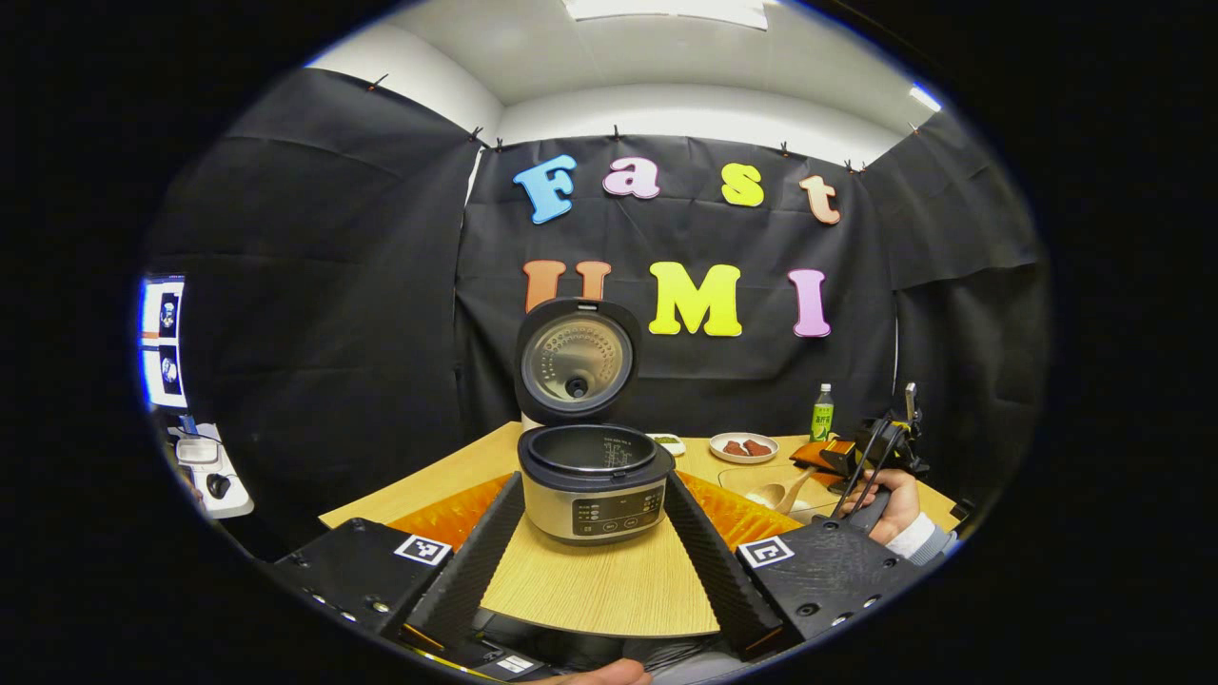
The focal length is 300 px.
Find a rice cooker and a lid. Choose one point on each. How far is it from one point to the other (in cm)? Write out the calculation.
Rice cooker: at (594, 481), depth: about 32.1 cm
Lid: at (578, 360), depth: about 51.2 cm
Offset across the image: about 15.6 cm
Depth offset = 51.2 - 32.1 = 19.1 cm
Distance = sqrt(offset across the image^2 + depth offset^2) = sqrt(15.6^2 + 19.1^2) = 24.7 cm
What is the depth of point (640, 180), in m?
0.98
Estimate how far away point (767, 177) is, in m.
0.92
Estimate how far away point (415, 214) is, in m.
0.77
